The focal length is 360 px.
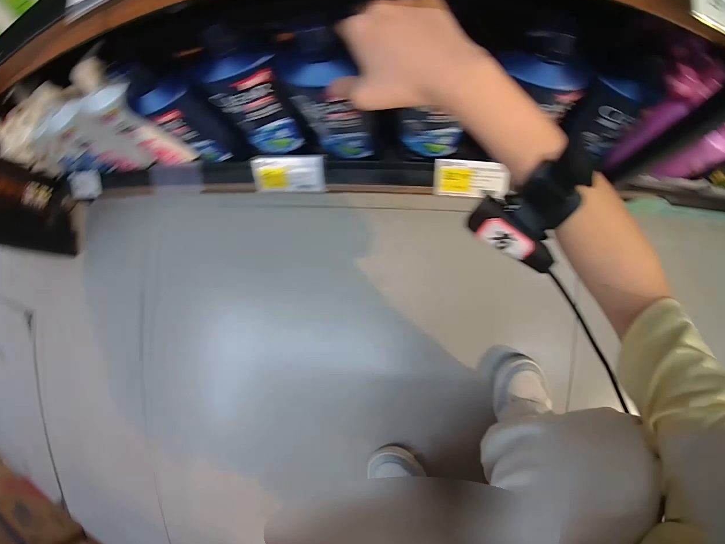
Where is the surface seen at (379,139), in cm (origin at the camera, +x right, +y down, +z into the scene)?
(2.1, -16.9, 43.3)

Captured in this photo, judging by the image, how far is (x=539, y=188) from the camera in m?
0.19

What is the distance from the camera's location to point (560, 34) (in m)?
0.20

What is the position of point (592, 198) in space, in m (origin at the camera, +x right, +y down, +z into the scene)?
(0.135, -0.041, 0.173)

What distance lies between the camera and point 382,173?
50.0 cm

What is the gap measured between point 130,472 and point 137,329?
1.179ft

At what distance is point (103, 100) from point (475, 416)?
677mm

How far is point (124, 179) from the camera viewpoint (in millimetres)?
538

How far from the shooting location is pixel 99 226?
2.001ft

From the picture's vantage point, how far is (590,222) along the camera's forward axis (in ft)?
0.59

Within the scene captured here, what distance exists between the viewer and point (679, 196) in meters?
0.36

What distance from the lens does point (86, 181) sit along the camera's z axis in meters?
0.49

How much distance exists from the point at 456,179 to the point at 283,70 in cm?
24.9

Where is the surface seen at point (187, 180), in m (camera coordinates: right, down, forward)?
(-0.263, -0.131, 0.471)

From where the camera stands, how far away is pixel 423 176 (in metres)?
0.49
